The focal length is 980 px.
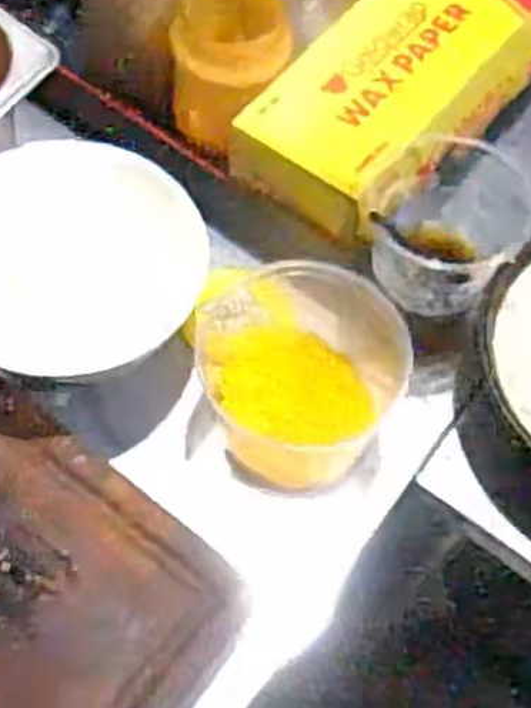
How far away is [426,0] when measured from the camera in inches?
25.75

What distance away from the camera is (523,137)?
0.747 meters

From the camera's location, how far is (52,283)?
1.889 feet

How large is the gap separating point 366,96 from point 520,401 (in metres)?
0.209

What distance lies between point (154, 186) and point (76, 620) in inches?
10.34

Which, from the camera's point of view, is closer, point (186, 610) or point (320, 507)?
point (186, 610)

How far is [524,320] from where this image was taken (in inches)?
23.93

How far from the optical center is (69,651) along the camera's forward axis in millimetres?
534

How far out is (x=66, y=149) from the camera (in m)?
0.601

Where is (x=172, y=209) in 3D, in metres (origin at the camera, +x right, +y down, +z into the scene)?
(-0.059, -0.090, 0.604)

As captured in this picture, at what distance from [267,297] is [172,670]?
0.818ft

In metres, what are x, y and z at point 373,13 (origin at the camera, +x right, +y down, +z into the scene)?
(0.070, -0.224, 0.647)

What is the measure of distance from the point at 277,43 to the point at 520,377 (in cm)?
25.6

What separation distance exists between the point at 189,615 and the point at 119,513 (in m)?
0.071

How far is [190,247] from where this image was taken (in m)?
0.598

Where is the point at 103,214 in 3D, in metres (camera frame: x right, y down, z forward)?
(-0.100, -0.086, 0.596)

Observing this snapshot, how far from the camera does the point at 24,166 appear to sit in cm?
58.7

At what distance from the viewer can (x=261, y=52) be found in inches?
24.46

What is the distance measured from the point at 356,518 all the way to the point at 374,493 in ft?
0.064
